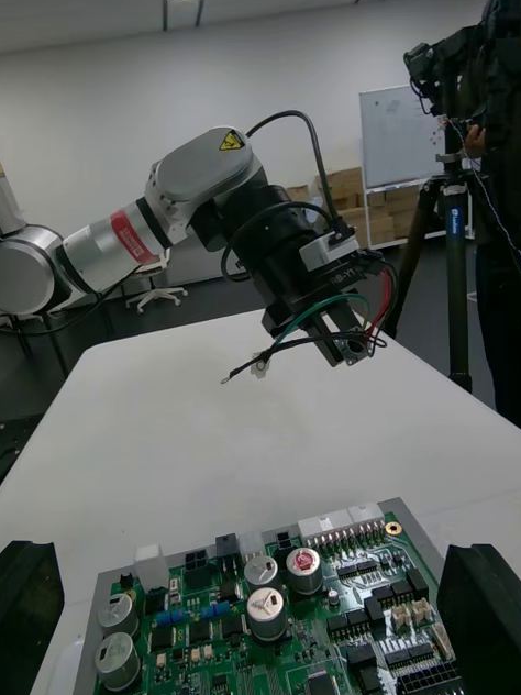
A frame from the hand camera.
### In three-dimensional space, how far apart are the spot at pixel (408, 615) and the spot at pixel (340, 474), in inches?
13.1

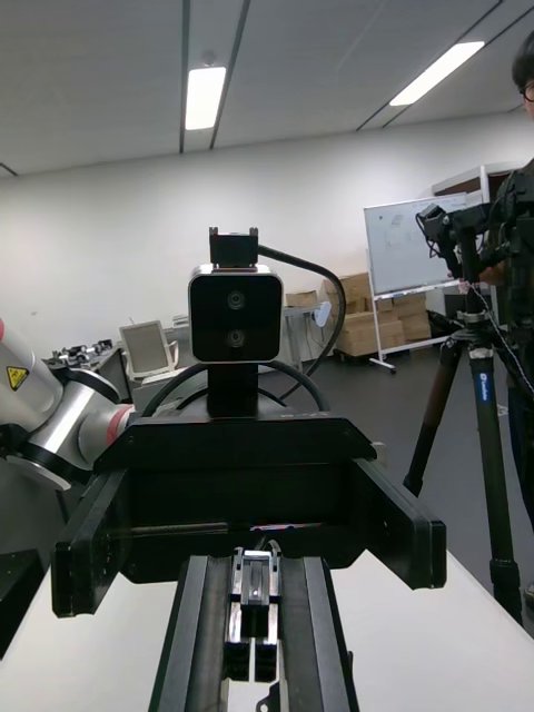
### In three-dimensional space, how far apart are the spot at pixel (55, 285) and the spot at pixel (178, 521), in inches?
193.4

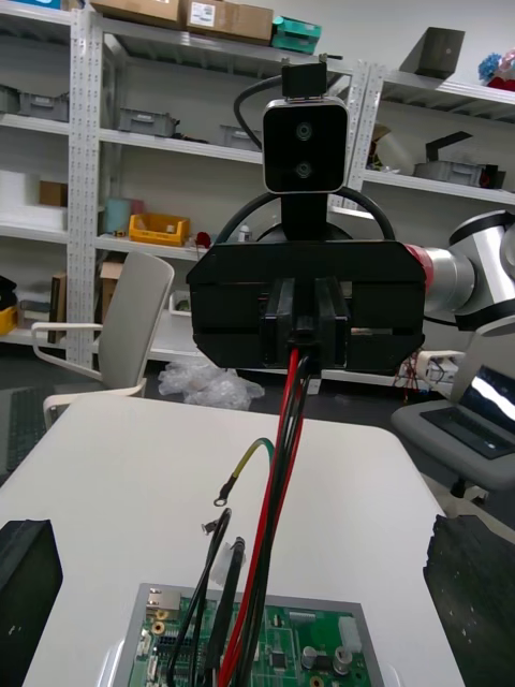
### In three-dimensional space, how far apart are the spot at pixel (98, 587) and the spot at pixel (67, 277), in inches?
85.1

